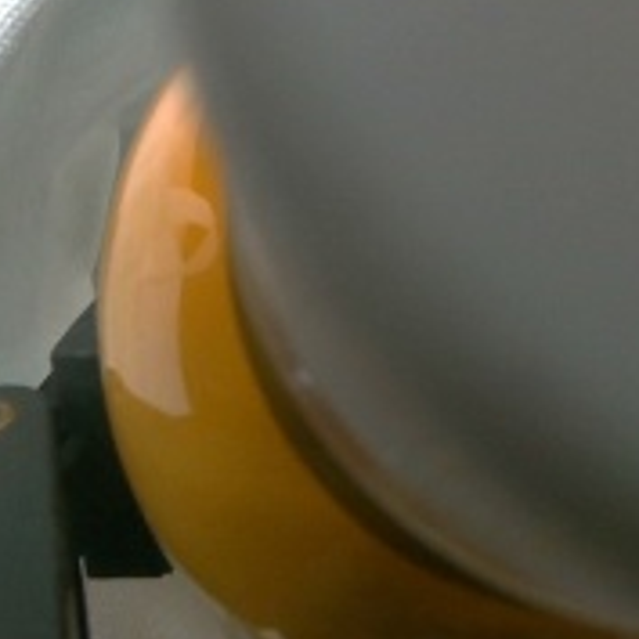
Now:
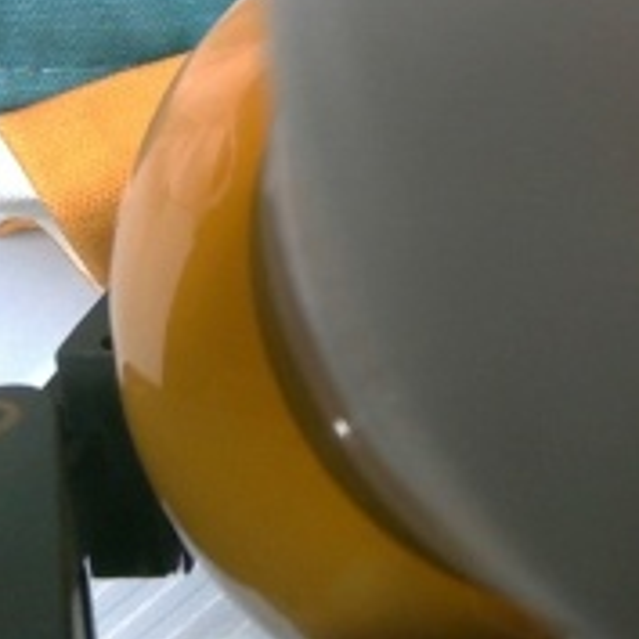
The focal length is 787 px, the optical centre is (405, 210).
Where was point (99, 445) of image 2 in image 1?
on the gripper
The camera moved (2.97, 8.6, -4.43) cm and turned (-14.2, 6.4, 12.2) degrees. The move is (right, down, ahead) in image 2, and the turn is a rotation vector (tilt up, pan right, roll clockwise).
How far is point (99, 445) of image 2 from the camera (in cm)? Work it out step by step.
In image 1: it moves with the camera, so can't triangulate
Depth by eye ≈ 8.2 cm
